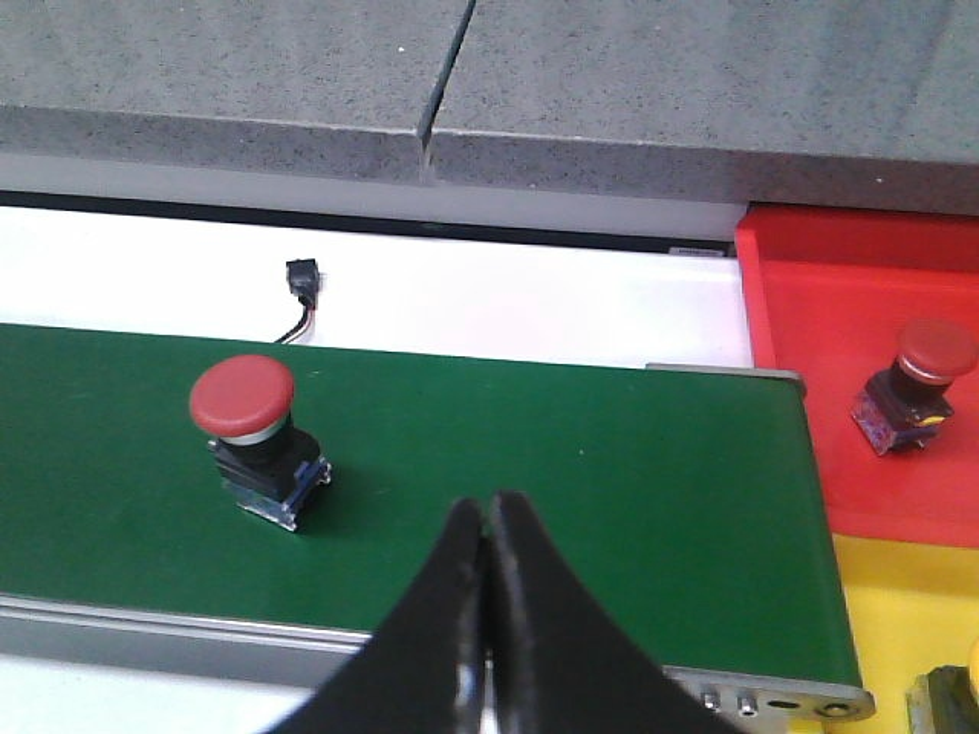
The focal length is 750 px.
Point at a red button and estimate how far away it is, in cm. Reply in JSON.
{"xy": [239, 398], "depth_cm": 27.8}
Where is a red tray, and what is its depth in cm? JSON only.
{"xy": [834, 279], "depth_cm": 52.4}
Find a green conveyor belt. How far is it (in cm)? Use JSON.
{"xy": [670, 482], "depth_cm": 33.9}
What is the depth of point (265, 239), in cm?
56.7
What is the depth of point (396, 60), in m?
0.55
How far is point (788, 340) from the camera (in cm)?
48.7
